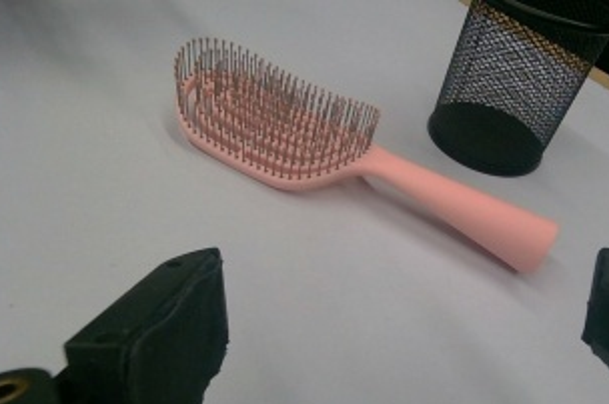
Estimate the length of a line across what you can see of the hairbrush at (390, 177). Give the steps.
Actual span ≈ 22.6 cm
Edges: (176, 80), (548, 249)
Apparent span = sqrt((548 - 176)^2 + (249 - 80)^2) = 409 px
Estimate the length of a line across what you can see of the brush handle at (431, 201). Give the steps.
Actual span ≈ 10.2 cm
Edges: (361, 171), (547, 251)
Apparent span = sqrt((547 - 361)^2 + (251 - 171)^2) = 202 px
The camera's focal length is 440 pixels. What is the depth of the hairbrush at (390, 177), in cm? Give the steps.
Depth = focal length * actual span / apparent span = 440 * 22.6 / 409 = 24.3 cm
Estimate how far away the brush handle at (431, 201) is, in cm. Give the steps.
Depth = focal length * actual span / apparent span = 440 * 10.2 / 202 = 22.2 cm
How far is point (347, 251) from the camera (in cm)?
21.2
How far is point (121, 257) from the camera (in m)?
0.185
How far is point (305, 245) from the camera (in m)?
0.210
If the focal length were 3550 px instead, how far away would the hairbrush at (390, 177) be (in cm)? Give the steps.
Depth = focal length * actual span / apparent span = 3550 * 22.6 / 409 = 196.2 cm
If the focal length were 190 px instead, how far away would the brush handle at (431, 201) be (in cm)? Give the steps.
Depth = focal length * actual span / apparent span = 190 * 10.2 / 202 = 9.6 cm
